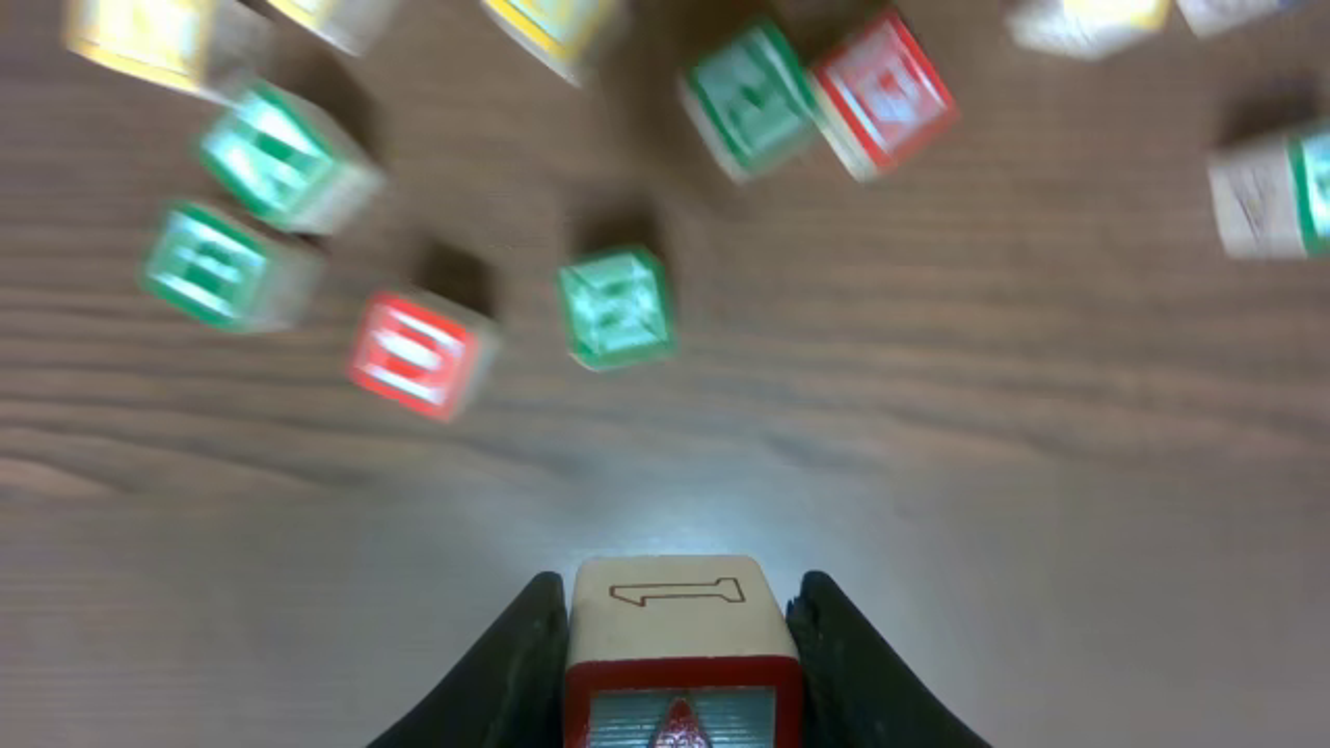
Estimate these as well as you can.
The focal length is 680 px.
Input: What is the depth value of the cube seen at 884,96?
(1) 28.4 centimeters (2) 19.2 centimeters
Output: 2
Input: What gripper opening do I need for the green block seen at 612,287?
(1) 3.1 centimeters (2) 1.6 centimeters (3) 6.1 centimeters (4) 12.0 centimeters
Output: 1
Input: I'd like the distance from the camera to the green block seen at 612,287.
(1) 40.8 centimeters (2) 20.1 centimeters
Output: 2
